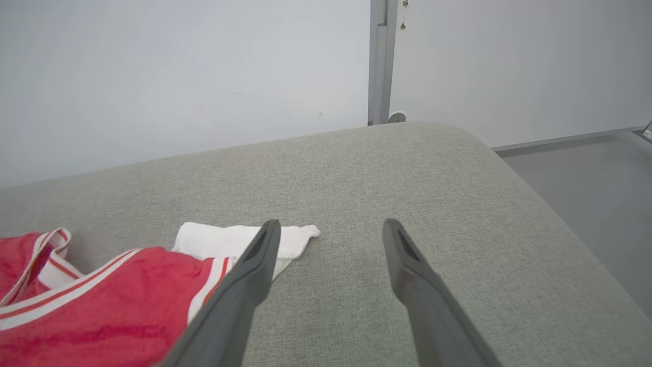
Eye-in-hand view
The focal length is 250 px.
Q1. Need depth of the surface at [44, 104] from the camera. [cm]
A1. Maybe 41.6 cm.

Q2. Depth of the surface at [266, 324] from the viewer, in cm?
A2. About 18.6 cm.

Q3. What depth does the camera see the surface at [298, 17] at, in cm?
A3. The camera is 41.5 cm from the surface at [298, 17].

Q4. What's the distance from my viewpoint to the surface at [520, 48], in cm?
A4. It's 56.9 cm away.

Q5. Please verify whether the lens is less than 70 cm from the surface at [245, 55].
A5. yes

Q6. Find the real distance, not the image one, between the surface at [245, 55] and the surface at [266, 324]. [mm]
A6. It comes to 422 mm.

